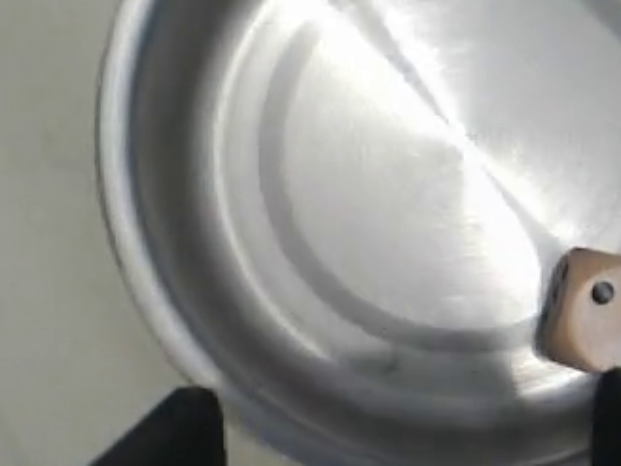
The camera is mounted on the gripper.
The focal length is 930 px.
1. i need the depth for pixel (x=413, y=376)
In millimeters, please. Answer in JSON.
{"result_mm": 254}
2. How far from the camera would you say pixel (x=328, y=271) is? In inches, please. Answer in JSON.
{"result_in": 10}
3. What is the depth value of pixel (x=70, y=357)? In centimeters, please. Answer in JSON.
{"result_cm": 27}
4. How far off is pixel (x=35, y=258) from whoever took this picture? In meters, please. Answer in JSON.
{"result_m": 0.27}
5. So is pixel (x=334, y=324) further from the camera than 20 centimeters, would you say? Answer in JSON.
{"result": true}
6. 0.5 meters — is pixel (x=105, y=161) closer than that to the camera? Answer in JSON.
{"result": true}
